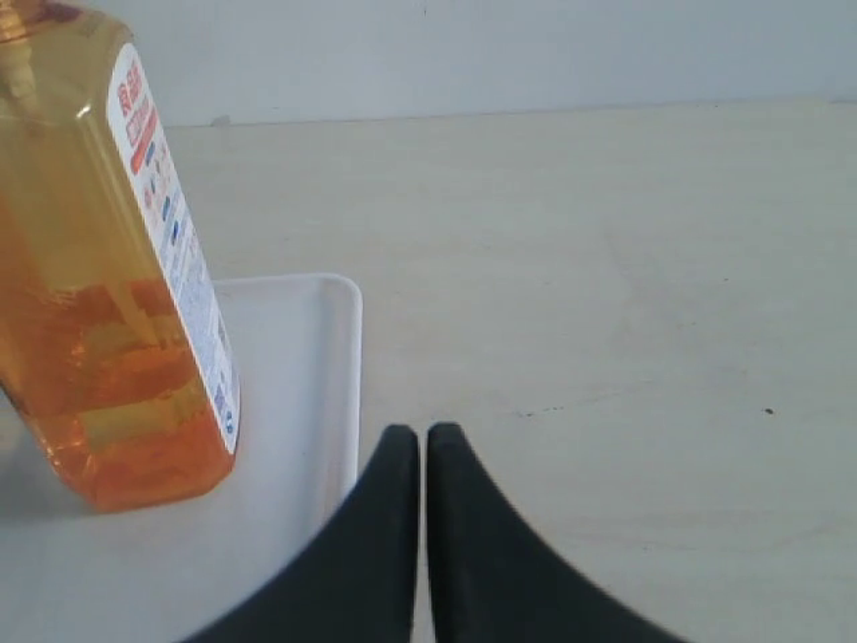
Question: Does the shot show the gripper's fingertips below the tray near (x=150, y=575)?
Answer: No.

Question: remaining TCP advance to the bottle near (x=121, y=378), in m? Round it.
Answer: About 0.13 m.

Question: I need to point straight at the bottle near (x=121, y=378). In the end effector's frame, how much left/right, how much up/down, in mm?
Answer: 118 mm to the left, 49 mm down.

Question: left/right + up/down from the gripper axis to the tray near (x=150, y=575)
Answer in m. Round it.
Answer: 0.12 m to the left, 0.14 m down.

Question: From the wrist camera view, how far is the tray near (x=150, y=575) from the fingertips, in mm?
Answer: About 220 mm.

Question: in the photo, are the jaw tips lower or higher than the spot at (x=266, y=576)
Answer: Higher.

